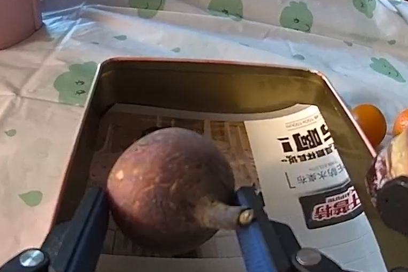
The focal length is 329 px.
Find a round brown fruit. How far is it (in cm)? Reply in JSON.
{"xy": [169, 196], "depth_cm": 10.5}
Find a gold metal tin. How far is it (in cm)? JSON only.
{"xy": [212, 70], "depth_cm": 20.2}
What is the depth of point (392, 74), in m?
0.322
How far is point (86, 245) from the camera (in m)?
0.086
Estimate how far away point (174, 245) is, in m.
0.108
